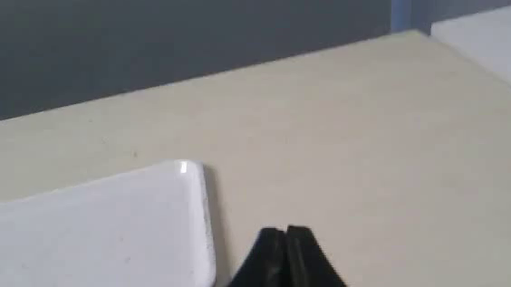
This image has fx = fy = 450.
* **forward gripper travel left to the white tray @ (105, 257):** 222 mm
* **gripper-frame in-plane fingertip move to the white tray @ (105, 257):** left 152 mm, down 154 mm
